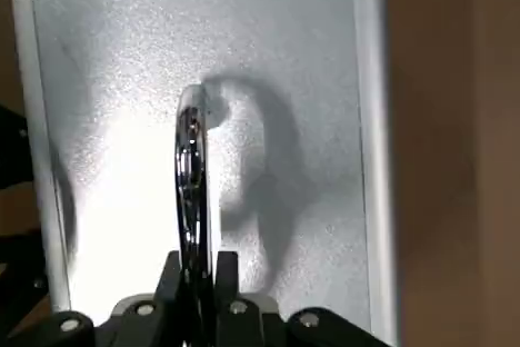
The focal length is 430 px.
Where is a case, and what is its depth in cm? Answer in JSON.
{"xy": [258, 7], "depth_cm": 16.8}
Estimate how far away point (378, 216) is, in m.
0.172
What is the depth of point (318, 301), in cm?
18.0
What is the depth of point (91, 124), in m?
0.180
